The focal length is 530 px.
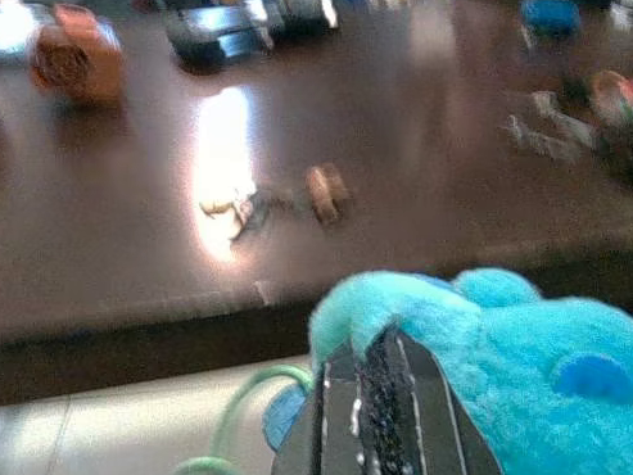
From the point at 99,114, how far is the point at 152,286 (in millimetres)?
247

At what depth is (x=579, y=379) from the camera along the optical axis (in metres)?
0.107

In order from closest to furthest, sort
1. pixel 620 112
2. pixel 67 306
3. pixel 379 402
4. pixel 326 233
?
pixel 379 402 < pixel 67 306 < pixel 326 233 < pixel 620 112

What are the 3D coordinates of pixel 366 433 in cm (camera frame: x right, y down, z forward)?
(0.8, 3.0, 7.9)

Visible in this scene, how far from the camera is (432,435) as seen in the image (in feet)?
0.256

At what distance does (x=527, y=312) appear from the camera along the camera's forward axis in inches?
4.74

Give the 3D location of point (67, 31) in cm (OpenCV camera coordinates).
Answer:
(-21.3, -17.6, 44.6)

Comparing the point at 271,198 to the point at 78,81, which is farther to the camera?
the point at 78,81

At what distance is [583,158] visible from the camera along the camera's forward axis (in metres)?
0.379

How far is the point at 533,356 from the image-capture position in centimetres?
11.1

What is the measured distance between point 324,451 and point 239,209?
246 millimetres

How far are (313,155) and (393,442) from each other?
311 mm

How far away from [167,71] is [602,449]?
537 millimetres

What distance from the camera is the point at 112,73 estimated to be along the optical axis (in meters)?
0.467

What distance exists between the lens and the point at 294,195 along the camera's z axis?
327 mm

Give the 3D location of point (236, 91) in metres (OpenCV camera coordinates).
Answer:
(-0.075, -0.137, 0.497)

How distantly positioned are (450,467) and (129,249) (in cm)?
23.6

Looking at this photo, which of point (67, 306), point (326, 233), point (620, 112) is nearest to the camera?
point (67, 306)

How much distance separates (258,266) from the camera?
0.267 metres

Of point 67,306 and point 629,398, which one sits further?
point 67,306

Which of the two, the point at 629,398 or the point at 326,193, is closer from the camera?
the point at 629,398

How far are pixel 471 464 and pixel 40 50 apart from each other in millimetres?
489

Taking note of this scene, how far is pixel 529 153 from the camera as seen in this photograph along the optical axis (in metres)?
0.387
